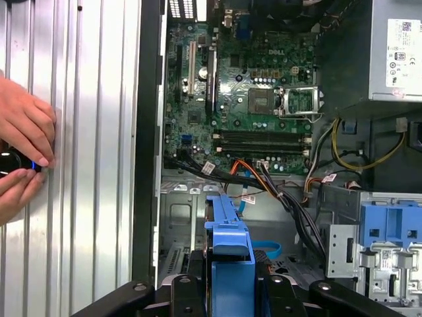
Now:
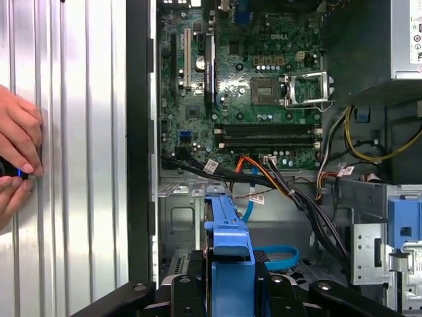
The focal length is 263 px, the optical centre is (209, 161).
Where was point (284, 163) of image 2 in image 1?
[275, 168]
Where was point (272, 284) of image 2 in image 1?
on the gripper
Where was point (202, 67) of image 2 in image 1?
[205, 77]
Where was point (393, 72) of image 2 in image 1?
[370, 93]
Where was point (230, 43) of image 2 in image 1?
[231, 56]
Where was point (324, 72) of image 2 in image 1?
[316, 87]
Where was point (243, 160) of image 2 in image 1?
[238, 163]
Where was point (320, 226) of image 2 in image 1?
[303, 226]
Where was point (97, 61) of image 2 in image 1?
[109, 66]
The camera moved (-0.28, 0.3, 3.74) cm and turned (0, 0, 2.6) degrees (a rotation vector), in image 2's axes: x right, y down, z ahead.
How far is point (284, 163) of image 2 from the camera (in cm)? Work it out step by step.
Match in image 1: (275, 168)
Lens distortion: small
Corrected for the turn = (275, 168) rotated by (0, 0, -2.6) degrees = (275, 165)
Shift in x = 275 − 284 = -9 px, too small to triangulate
Estimated depth ≈ 39.1 cm
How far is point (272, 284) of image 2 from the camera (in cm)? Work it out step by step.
Match in image 1: it moves with the camera, so can't triangulate
Estimated depth ≈ 10.8 cm
